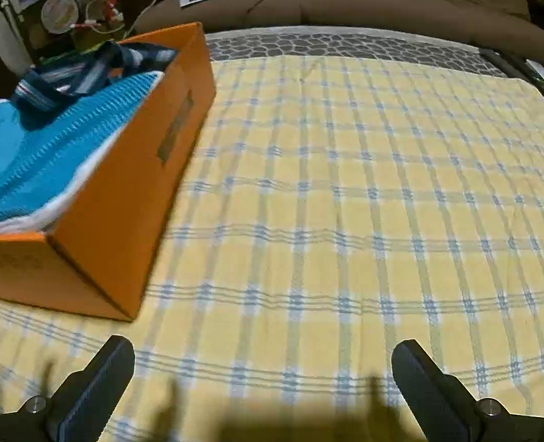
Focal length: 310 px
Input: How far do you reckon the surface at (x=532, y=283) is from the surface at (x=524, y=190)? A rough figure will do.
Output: Looks like 4 inches.
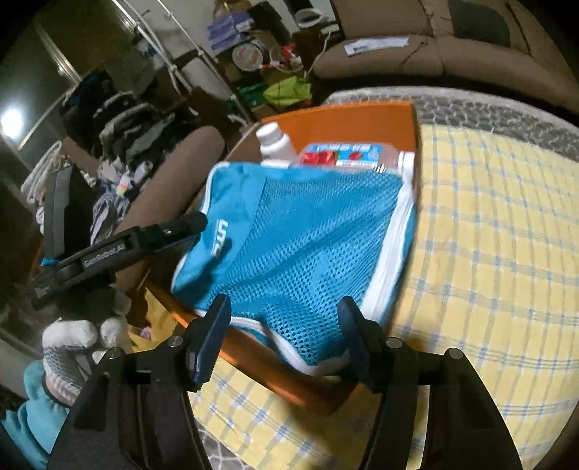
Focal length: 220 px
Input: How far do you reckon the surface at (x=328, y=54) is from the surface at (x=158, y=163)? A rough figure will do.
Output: Looks like 36 inches.
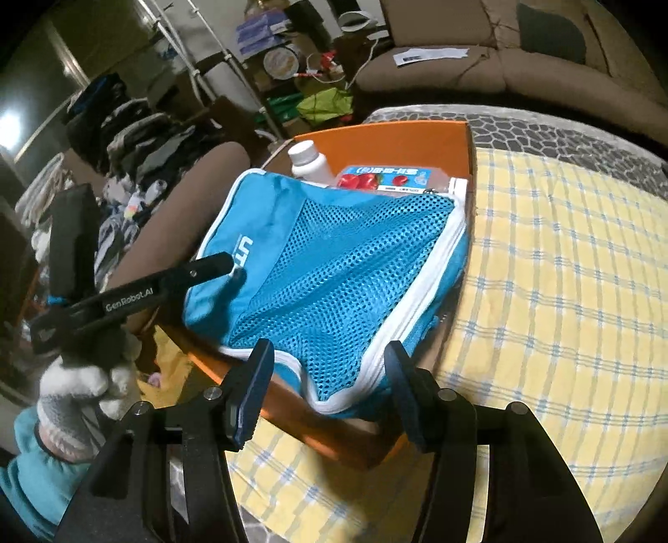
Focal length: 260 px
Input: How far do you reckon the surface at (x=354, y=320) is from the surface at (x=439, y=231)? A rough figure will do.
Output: Looks like 3 inches.
